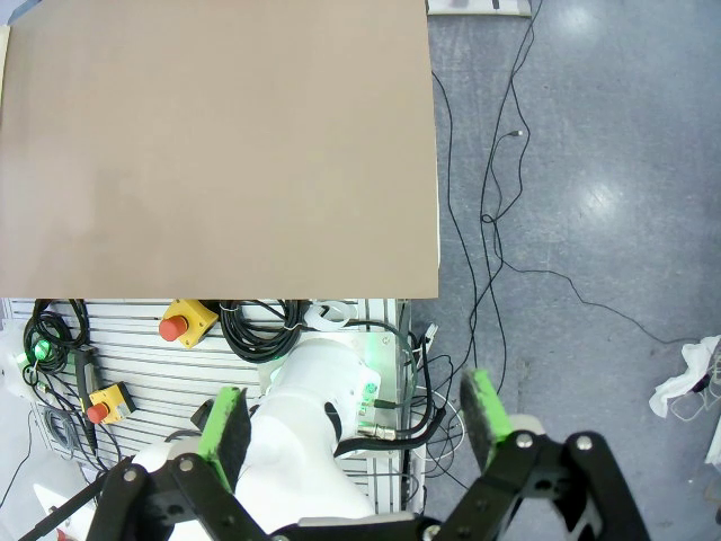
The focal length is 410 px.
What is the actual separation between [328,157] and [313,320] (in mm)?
257

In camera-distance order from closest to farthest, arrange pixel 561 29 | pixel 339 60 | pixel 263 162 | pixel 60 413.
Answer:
pixel 339 60 → pixel 263 162 → pixel 60 413 → pixel 561 29

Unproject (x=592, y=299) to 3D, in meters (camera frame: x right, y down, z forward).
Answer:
(0.818, 0.080, 1.282)

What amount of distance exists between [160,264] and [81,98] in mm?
316

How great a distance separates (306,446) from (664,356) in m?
1.538

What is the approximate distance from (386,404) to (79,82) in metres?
0.730

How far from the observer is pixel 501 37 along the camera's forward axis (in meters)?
1.160

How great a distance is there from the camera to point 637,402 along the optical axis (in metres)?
1.319

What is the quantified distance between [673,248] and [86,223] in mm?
1725

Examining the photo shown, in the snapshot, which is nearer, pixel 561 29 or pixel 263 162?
pixel 263 162

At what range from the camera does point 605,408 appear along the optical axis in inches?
52.92

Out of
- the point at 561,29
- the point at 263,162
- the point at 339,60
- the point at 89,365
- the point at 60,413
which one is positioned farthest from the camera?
the point at 561,29

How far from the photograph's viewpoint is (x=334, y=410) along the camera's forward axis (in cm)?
50.1

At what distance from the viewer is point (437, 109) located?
1247 millimetres

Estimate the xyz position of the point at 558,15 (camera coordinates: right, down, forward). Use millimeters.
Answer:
(696, -925, 1104)

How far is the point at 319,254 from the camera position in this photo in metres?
0.492

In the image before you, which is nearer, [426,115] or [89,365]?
[426,115]

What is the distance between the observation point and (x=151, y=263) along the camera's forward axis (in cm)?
53.2

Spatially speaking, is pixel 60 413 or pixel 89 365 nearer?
pixel 89 365

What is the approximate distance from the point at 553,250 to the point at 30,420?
5.793 feet

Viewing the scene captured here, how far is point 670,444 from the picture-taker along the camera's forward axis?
132.3cm

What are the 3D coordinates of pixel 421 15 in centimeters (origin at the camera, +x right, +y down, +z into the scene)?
(7.2, -31.2, 41.2)

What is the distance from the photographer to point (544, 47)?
3.746ft
